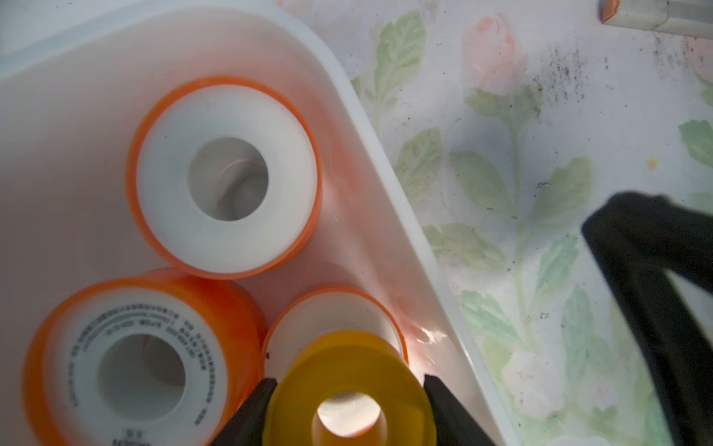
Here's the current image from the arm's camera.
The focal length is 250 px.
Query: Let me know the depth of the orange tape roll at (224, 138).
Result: approximately 9.3 centimeters
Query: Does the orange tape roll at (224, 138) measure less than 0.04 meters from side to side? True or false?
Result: false
